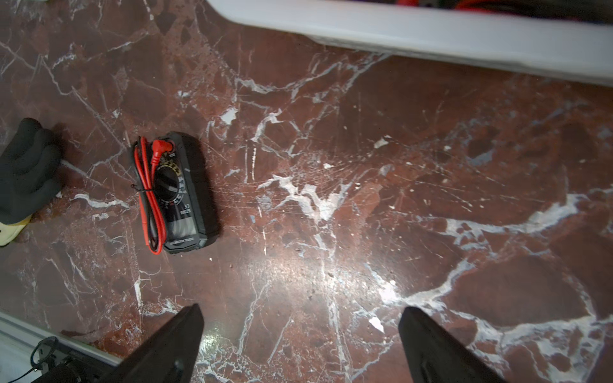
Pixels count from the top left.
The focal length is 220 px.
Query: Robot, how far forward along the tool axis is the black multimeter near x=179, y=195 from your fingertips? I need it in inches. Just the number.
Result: 5.5
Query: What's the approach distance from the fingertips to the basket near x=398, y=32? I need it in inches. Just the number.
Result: 1.7
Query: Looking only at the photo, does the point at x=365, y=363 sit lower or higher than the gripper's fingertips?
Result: lower
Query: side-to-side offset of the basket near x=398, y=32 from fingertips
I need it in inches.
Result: 1.5 right
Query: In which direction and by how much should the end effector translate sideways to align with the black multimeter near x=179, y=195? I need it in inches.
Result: 5.1 left
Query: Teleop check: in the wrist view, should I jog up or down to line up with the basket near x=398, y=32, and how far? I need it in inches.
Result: 4.1 up
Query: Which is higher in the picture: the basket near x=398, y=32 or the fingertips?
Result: the basket near x=398, y=32
